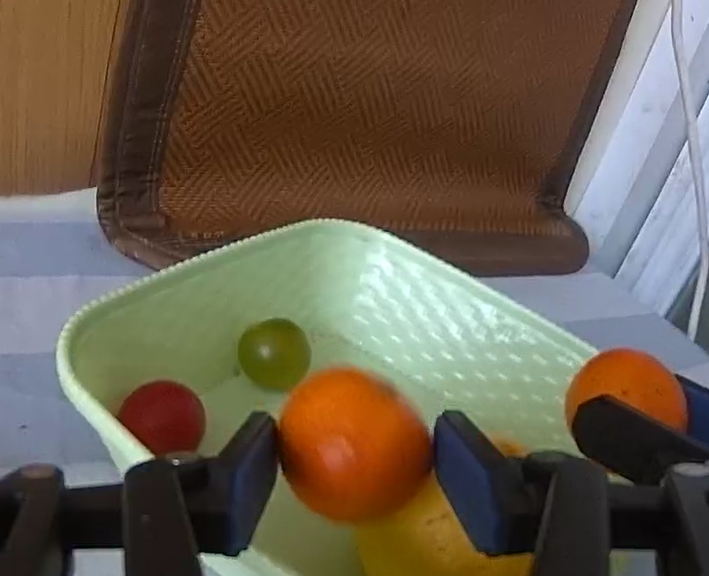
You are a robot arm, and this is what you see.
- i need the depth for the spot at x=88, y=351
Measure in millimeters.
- about 188 mm
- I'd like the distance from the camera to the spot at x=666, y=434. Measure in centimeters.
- about 15.9 cm
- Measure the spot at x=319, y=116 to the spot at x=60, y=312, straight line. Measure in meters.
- about 0.197 m
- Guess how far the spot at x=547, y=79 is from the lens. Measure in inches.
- about 18.2 in
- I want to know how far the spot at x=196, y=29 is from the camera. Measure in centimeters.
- about 31.8 cm
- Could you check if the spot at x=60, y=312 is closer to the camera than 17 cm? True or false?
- false
